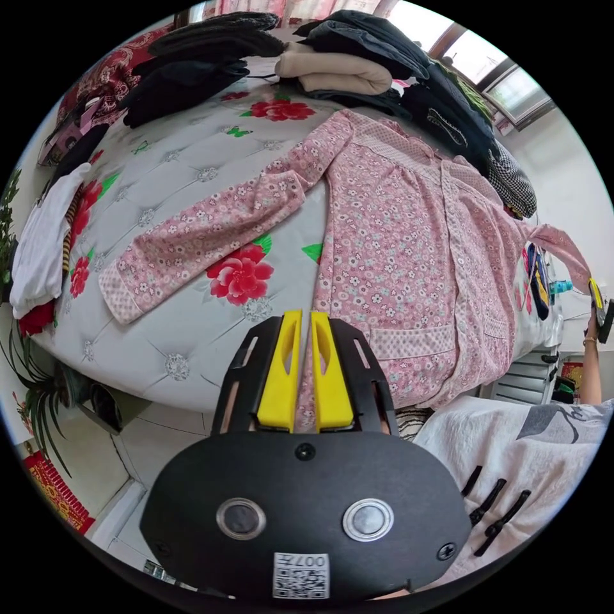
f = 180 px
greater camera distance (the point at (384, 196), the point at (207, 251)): the point at (384, 196)
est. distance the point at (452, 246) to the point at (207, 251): 35.9 centimetres
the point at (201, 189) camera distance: 18.0 centimetres
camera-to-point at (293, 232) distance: 19.8 centimetres
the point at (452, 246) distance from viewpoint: 23.5 centimetres
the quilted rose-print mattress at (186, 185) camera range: 17.6 centimetres
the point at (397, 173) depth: 23.2 centimetres
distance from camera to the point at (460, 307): 22.3 centimetres
